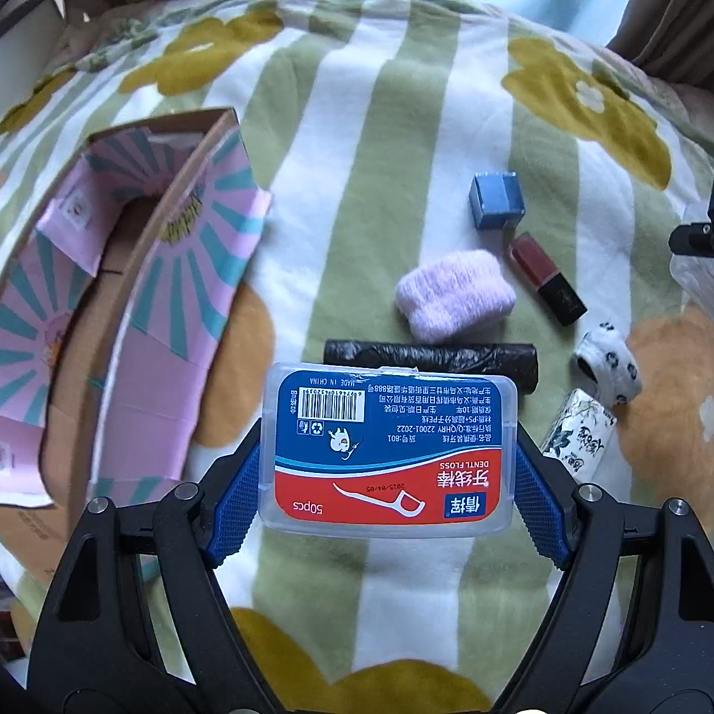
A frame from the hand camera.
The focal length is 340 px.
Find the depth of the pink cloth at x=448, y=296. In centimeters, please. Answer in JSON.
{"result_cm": 24.5}

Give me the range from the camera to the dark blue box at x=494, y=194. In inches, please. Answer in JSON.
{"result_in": 10.1}

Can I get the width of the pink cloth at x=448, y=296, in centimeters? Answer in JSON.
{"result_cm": 5.6}

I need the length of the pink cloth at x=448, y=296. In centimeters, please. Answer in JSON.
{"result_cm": 8.0}

